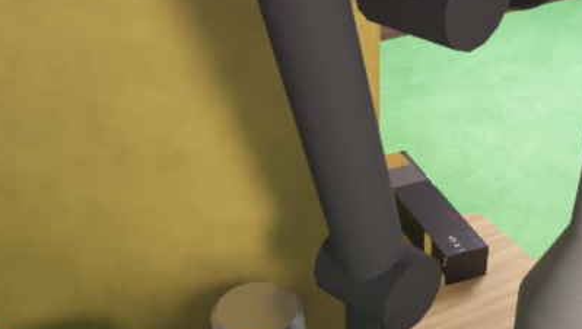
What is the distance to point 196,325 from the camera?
66.7 centimetres

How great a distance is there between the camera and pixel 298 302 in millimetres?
611

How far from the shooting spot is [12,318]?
67.3 cm

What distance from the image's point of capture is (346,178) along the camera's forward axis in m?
0.457

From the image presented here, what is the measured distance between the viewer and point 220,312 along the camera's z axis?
604mm

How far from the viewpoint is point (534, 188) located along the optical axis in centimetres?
91.5

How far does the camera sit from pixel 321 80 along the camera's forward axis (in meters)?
0.413

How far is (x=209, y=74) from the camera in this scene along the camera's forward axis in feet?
1.786

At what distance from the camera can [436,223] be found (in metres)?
0.817
